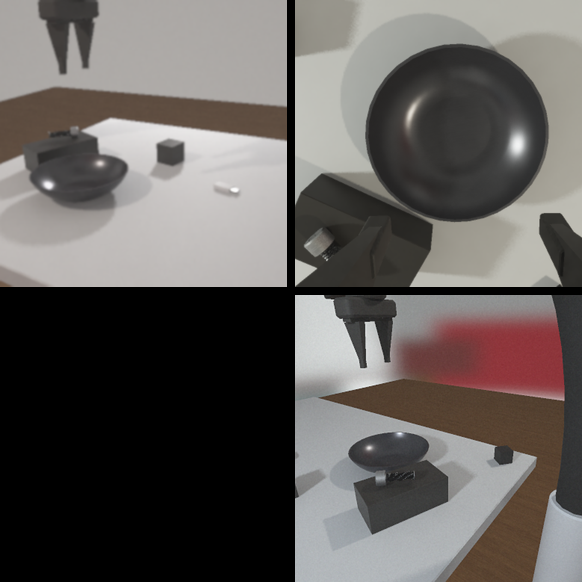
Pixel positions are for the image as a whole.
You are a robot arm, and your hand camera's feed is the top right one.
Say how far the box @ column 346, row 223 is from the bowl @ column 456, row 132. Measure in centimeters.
roughly 14.8cm
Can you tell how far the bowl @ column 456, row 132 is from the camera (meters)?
roughly 0.347m
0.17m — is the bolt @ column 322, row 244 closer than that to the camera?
no
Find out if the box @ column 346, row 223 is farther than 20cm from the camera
yes
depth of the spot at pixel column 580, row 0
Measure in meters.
roughly 0.312m
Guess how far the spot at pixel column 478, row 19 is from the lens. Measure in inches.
roughly 12.6in
